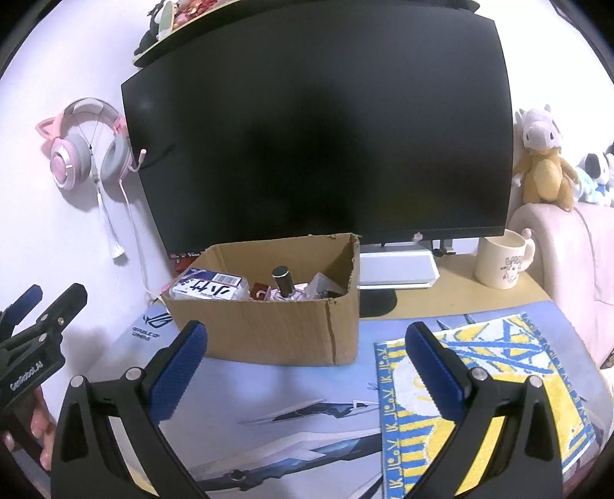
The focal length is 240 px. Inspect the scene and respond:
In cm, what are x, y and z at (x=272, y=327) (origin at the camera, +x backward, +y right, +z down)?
(-22.3, -3.3, 7.1)

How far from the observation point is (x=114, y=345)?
0.306 metres

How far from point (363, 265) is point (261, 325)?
0.197 meters

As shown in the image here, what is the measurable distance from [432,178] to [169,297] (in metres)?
0.370

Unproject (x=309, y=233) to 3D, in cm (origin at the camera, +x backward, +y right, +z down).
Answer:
(-34.1, 0.6, -3.0)

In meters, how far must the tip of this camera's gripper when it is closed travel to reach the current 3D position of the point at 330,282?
0.193

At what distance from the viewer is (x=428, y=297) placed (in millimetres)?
335

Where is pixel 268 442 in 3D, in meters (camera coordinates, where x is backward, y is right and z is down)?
(-0.171, -0.035, 0.178)

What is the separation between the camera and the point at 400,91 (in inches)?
8.66

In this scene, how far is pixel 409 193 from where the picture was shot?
11.36 inches

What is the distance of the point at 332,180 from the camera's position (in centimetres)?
29.6

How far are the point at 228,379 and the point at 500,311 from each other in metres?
0.394

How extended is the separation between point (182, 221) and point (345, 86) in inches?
12.74

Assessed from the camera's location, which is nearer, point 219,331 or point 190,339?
point 190,339

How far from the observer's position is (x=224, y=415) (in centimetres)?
20.1

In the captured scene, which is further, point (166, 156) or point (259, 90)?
point (166, 156)

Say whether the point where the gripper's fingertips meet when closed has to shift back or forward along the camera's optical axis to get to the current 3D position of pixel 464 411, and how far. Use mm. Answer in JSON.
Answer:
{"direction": "back", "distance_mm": 81}

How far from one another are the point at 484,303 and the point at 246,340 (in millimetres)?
347

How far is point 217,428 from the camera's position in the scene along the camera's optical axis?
0.185 m

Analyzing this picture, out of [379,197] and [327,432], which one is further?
[379,197]

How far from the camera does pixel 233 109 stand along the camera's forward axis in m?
0.259

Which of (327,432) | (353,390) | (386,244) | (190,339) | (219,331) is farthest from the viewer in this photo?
(386,244)

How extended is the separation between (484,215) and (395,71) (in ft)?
0.794

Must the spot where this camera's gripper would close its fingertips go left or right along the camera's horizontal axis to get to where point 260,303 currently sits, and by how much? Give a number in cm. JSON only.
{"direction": "left", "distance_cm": 4.2}

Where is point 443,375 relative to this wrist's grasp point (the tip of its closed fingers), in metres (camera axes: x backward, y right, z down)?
(0.064, 0.047, 0.006)

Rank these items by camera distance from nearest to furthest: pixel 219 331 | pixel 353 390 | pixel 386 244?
pixel 353 390, pixel 219 331, pixel 386 244

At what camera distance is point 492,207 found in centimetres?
27.1
